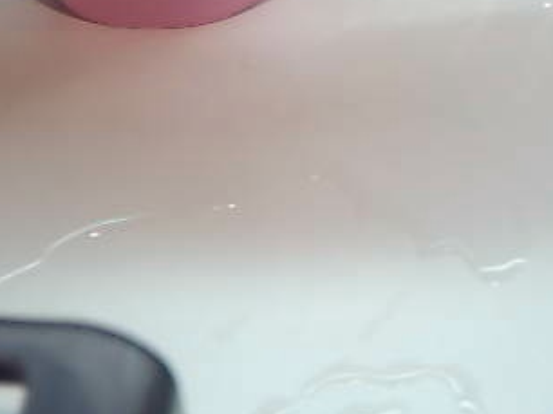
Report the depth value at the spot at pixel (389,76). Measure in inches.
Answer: 8.8 inches
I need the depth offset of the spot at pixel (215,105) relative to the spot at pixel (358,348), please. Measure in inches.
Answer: 2.5 inches
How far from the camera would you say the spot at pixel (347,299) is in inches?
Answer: 6.8 inches
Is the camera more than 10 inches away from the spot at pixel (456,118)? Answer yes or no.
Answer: No
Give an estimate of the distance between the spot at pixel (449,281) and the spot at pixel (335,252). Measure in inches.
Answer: 1.0 inches
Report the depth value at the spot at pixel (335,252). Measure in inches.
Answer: 7.2 inches
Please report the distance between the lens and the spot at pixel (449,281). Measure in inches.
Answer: 6.8 inches
